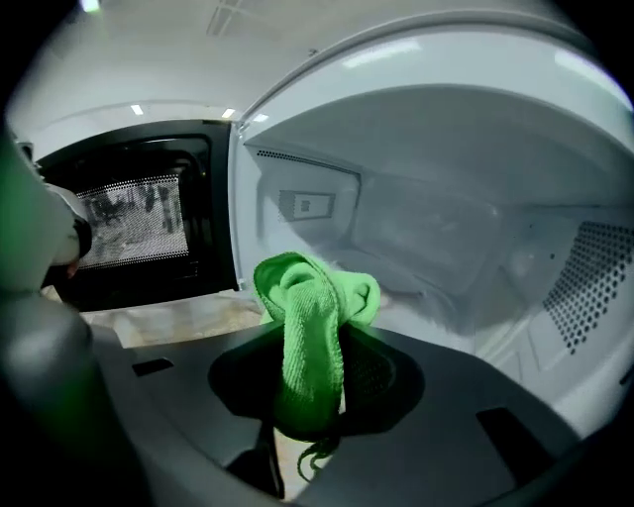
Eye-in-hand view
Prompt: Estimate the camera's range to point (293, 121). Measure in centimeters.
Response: 8.9

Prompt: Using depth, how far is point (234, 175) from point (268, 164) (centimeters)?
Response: 4.5

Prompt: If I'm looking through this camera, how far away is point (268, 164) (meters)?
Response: 0.170

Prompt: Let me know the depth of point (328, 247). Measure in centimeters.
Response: 33.2

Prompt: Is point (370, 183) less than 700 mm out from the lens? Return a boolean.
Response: true

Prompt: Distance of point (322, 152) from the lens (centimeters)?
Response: 20.2

